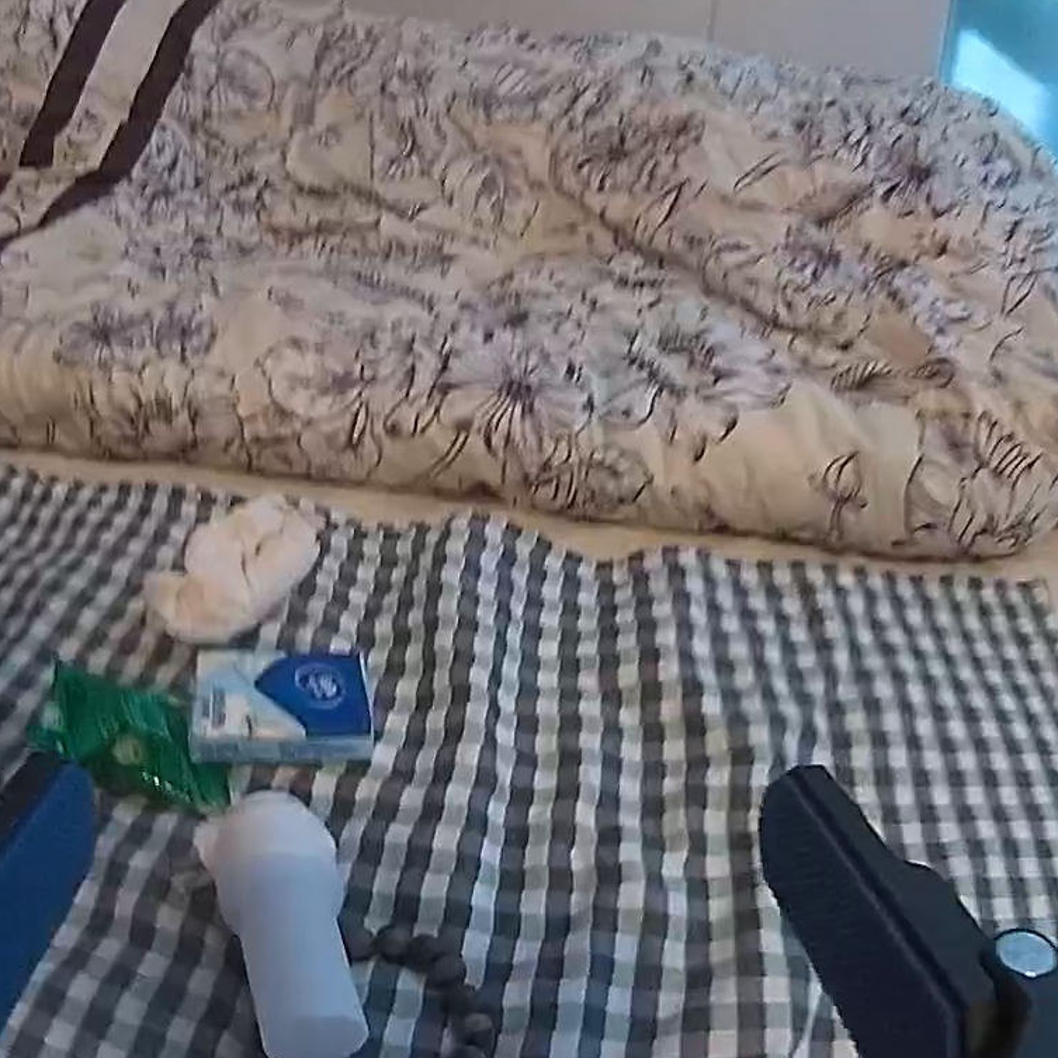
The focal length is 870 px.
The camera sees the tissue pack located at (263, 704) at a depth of 32.9 cm.
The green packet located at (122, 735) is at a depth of 31.1 cm.
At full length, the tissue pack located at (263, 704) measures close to 7.0 cm.
